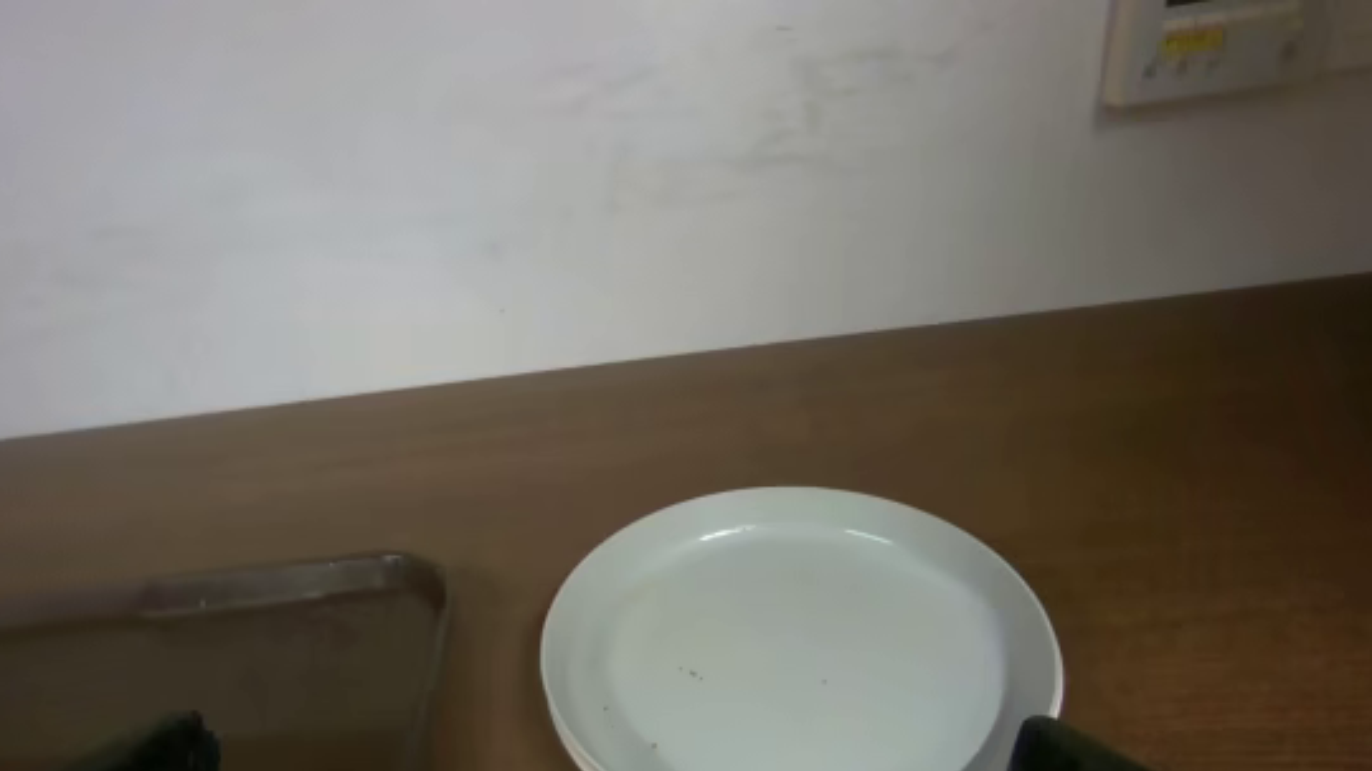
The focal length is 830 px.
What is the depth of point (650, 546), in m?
0.373
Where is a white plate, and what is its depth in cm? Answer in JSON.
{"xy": [802, 668], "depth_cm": 31.9}
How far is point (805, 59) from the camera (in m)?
0.522
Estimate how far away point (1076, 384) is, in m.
0.507
